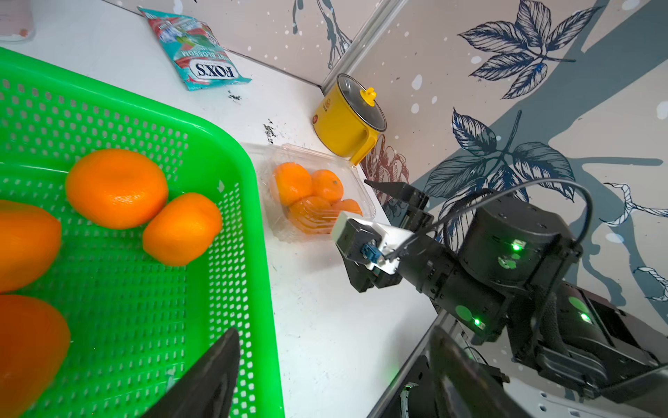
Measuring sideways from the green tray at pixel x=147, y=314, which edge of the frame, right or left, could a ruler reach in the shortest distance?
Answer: left
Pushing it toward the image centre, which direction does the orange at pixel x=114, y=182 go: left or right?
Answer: right
